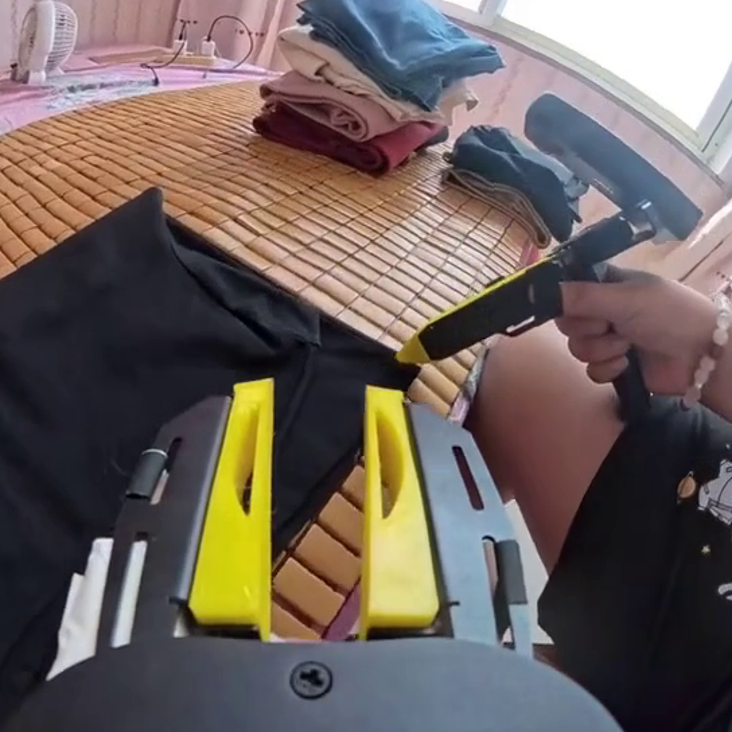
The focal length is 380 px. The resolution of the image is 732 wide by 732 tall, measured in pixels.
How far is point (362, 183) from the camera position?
506 mm

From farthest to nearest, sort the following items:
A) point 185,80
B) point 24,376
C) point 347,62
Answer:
point 185,80 > point 347,62 > point 24,376

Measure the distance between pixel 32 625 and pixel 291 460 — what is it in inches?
6.45

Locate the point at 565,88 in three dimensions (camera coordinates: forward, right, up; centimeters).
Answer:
(111.8, 78.3, 105.0)

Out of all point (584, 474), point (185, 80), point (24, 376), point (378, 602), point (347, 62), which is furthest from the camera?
point (185, 80)

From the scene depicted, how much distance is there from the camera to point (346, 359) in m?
0.269

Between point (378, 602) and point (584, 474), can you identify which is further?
point (584, 474)

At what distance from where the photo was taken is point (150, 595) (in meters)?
0.054

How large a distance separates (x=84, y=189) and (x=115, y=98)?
0.451 m

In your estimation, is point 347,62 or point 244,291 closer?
point 244,291

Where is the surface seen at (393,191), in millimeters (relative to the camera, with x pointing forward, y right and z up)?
(516, 43, 250)

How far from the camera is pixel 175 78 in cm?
72.4

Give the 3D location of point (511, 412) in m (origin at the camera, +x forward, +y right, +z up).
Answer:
(0.316, 0.127, -0.039)

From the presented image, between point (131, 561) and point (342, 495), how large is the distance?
159 mm

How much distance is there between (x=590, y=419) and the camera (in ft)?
0.855

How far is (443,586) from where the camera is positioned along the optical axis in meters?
0.064

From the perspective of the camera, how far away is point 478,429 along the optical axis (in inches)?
13.65

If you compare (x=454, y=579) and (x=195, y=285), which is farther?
(x=195, y=285)

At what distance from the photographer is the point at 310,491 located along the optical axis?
200 mm

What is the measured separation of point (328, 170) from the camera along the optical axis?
50.4 cm

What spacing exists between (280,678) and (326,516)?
162 mm

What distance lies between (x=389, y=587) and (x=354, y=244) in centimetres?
37.0

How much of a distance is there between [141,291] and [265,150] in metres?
0.372
